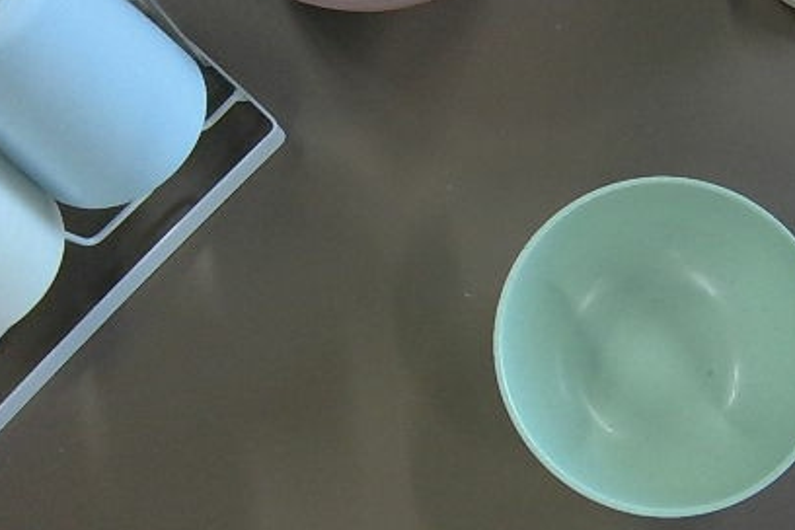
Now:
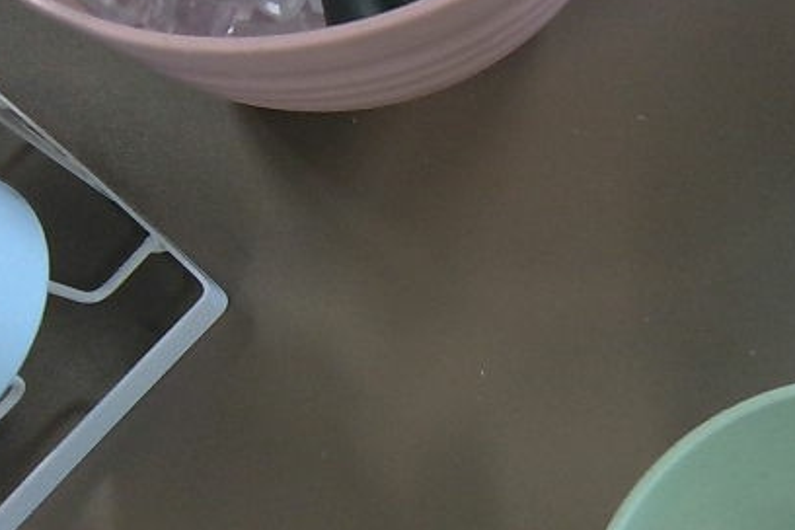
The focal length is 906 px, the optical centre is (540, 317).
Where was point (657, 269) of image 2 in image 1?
[564, 125]
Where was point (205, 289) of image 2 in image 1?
[274, 126]
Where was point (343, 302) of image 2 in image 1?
[361, 139]
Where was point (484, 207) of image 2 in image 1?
[454, 81]
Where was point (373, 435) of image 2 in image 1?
[379, 222]
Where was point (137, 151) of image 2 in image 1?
[222, 33]
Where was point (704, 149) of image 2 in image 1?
[598, 49]
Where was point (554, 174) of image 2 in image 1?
[500, 61]
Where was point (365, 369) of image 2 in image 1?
[375, 181]
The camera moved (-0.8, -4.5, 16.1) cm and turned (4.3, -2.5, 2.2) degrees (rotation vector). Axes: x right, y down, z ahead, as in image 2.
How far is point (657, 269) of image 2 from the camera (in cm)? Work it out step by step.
Match in image 1: (564, 125)
Lens distortion: small
Corrected for the turn = (564, 125) rotated by (-4.3, 2.5, -2.2) degrees = (597, 193)
Shift in y = 193 − 269 = -76 px
Pixels from centre = 193 − 317 = -124 px
Depth = (focal length × move down − pixels from centre × move ahead) / shift = (906 × (-4.5) − (-124) × 16.1) / (-76) = (-4077 − (-1996.4)) / (-76) = -2080.6 / (-76) = 27.4 cm
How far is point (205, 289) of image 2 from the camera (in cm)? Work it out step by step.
Match in image 1: (274, 126)
Lens distortion: small
Corrected for the turn = (274, 126) rotated by (-4.3, 2.5, -2.2) degrees = (314, 207)
Shift in x = 314 − 205 = 109 px
Pixels from centre = 314 − 540 = -226 px
Depth = (focal length × move right − pixels from centre × move ahead) / shift = (906 × (-0.8) − (-226) × 16.1) / 109 = (-724.8 − (-3638.6)) / 109 = 2913.8 / 109 = 26.7 cm
